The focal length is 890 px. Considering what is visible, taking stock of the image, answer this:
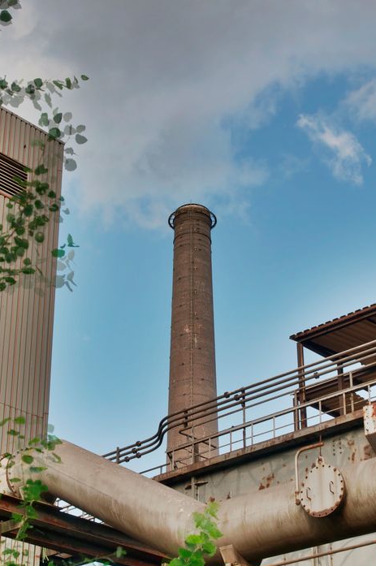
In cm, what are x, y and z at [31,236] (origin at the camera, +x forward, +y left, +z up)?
(566, 99, 29)

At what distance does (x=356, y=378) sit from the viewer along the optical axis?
21.3 m

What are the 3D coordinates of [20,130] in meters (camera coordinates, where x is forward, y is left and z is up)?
(20.99, 3.88, 3.53)

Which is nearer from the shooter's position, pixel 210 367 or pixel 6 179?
pixel 6 179

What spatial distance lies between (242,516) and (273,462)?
7.19m

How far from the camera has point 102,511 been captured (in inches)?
409

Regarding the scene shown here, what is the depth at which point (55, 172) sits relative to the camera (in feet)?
65.6

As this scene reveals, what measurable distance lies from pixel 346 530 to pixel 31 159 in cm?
1491

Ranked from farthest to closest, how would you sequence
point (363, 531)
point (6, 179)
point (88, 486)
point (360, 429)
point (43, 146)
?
point (6, 179)
point (360, 429)
point (88, 486)
point (363, 531)
point (43, 146)

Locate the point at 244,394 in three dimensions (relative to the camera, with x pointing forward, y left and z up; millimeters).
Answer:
(17788, -1120, -2223)

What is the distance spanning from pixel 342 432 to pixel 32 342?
709cm

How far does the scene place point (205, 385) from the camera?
28.7 metres

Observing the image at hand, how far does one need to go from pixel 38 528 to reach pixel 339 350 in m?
12.6

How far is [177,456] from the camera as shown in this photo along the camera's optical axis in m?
26.6

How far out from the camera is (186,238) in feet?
106

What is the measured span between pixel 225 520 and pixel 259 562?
0.59 metres

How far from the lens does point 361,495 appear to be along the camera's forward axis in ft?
26.0

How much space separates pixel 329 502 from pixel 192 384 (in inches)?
813

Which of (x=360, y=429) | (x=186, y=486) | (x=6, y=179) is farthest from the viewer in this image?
(x=6, y=179)

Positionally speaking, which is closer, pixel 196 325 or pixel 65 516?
pixel 65 516

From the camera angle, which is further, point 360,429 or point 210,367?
point 210,367

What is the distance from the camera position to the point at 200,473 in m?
16.8

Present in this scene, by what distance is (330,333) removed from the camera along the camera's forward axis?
2114 centimetres
